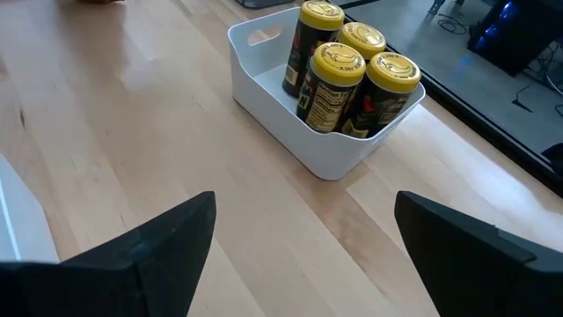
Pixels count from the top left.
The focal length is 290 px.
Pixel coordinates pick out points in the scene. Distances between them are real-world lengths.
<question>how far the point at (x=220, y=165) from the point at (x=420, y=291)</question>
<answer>225 mm</answer>
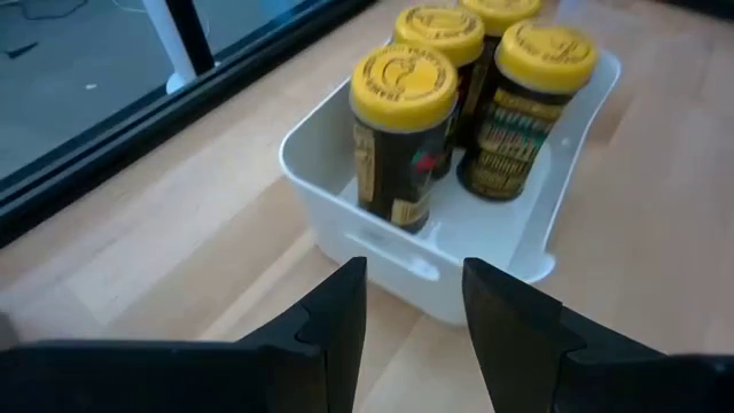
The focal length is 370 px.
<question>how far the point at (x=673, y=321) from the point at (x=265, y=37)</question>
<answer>387 mm</answer>
